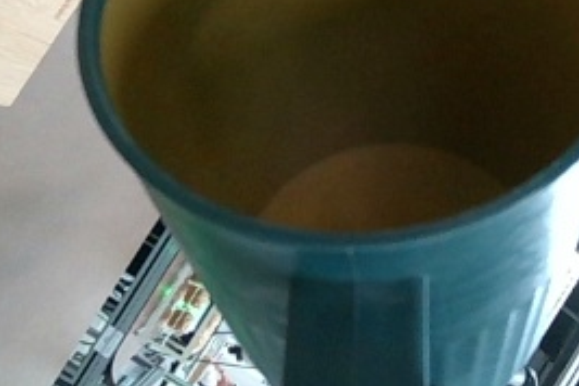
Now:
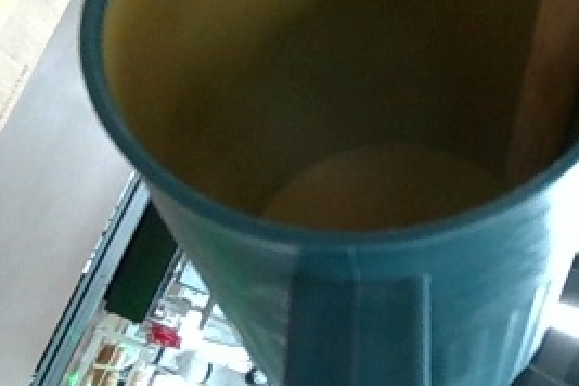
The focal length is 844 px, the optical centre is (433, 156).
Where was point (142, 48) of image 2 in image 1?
moved
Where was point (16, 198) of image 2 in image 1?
hidden
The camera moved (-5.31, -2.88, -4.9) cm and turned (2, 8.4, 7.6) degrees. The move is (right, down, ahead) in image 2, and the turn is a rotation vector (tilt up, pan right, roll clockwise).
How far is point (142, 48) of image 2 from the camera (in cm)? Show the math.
In image 1: it moved, so can't triangulate
Depth by eye ≈ 12.6 cm
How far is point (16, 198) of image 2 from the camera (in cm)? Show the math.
In image 1: hidden, so can't triangulate
Depth by eye ≈ 92.6 cm
